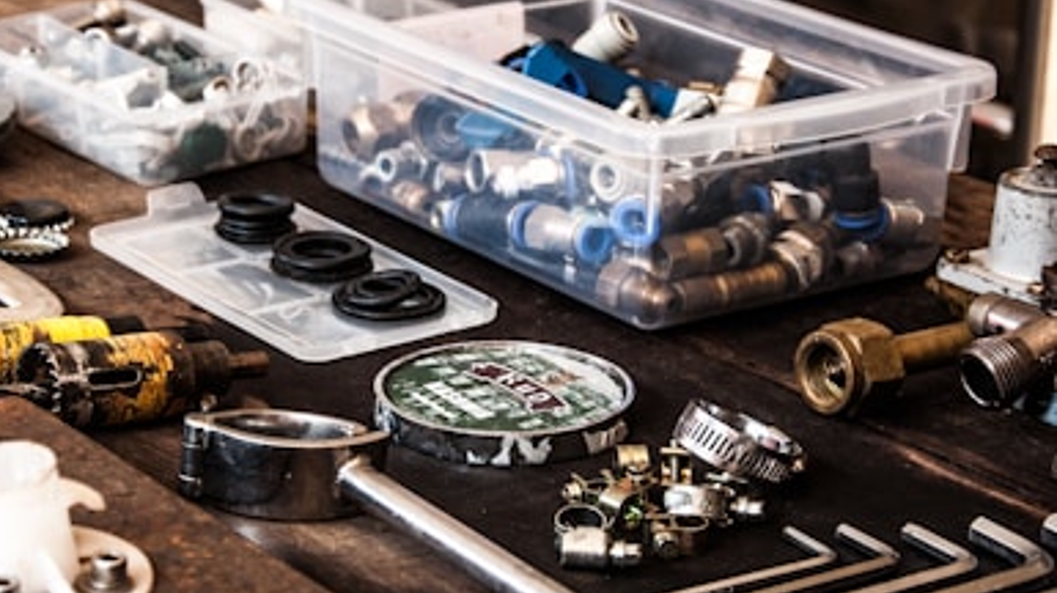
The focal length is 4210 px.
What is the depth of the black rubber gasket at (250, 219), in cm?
196.5
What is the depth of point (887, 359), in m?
1.788
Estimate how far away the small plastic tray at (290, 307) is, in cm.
192.1
